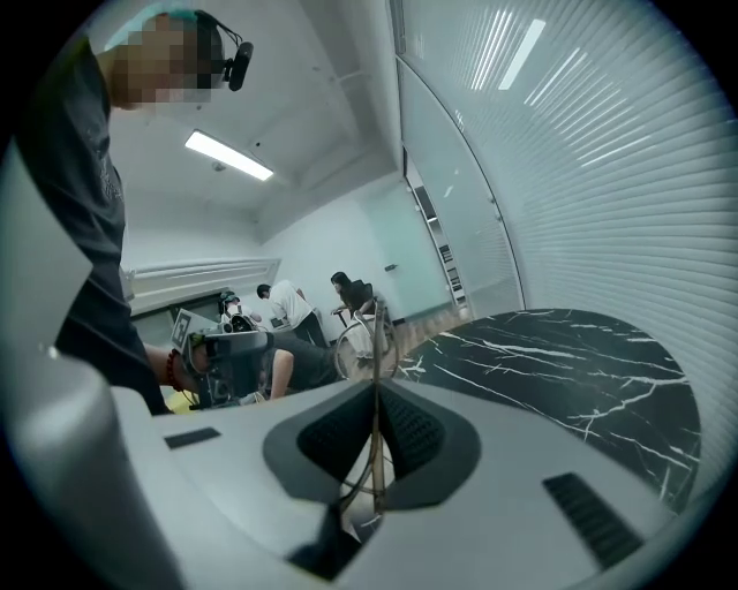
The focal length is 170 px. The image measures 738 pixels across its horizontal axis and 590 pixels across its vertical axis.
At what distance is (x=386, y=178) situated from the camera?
2.668m

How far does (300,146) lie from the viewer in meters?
2.299

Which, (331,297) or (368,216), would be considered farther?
(331,297)

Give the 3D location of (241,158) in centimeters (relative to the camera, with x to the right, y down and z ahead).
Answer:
(-149.8, -153.8, 142.1)

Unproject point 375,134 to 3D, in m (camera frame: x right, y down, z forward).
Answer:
(0.062, -2.919, 2.563)

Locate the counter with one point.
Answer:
(577, 357)

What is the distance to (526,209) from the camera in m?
0.516

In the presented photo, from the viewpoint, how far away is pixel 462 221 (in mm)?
1190

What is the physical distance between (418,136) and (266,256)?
3470 mm

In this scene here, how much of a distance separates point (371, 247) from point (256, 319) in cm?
207.8

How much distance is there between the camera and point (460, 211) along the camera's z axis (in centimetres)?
115.0

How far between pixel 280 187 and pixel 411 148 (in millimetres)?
2797

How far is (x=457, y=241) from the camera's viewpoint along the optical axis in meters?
1.498

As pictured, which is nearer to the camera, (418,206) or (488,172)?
(488,172)

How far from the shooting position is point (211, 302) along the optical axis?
2339 millimetres

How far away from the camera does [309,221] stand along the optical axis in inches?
120.14

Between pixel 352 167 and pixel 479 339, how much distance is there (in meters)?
3.367

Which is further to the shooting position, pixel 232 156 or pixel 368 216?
pixel 368 216
